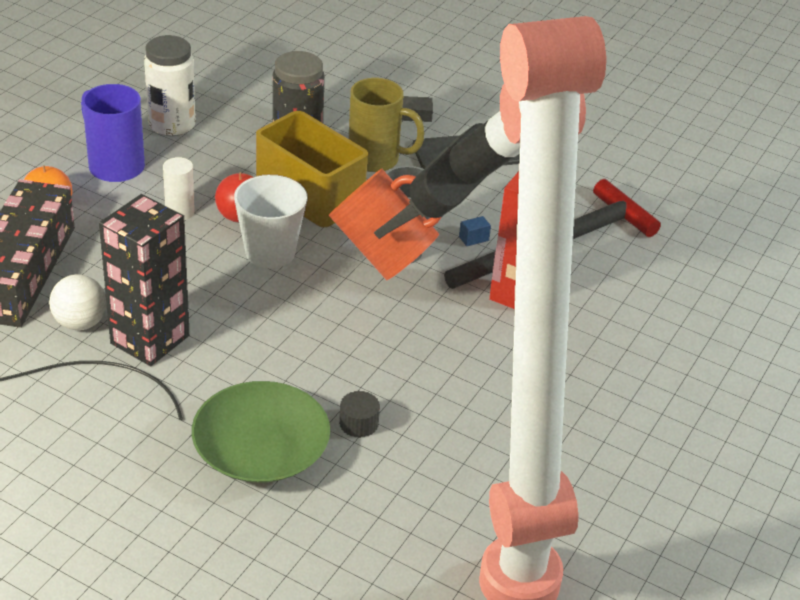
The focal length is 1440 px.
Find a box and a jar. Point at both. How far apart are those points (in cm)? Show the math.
Box: at (145, 278), depth ≈ 160.9 cm
Jar: at (298, 85), depth ≈ 199.1 cm
Offset in the image plane ≈ 30.8 cm
Depth offset = 199.1 − 160.9 = 38.2 cm
Distance = √(offset in the image plane² + depth offset²) = √(30.8² + 38.2²) = 49.1 cm
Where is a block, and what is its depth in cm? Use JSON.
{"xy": [419, 106], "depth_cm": 211.4}
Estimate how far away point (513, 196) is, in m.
1.712
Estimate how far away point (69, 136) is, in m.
2.037
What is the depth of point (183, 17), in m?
2.301
